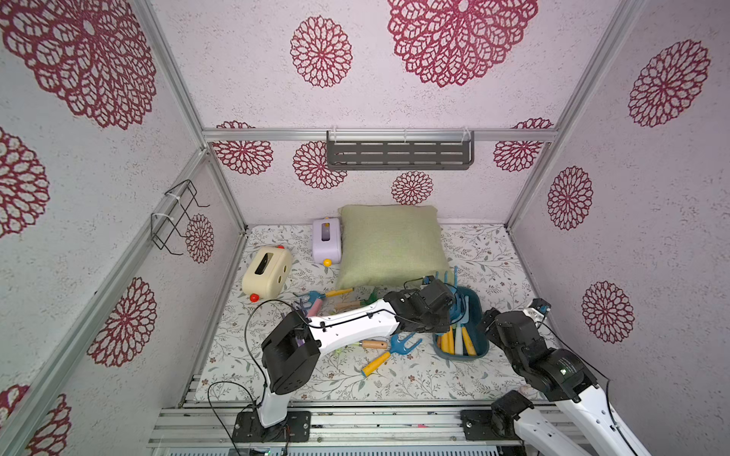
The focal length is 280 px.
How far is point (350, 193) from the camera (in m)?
1.168
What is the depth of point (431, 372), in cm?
84.9
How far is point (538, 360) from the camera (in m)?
0.502
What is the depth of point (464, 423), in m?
0.756
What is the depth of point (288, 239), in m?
1.194
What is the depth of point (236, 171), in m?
1.070
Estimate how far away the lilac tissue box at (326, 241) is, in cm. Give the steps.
Endpoints: (312, 241), (341, 241)
Physical size ~ 10.8 cm
Size in pixels = 341 - 312 = 29 px
Depth = focal length * physical size / size in pixels = 280 * 10.8 / 29 = 104.3 cm
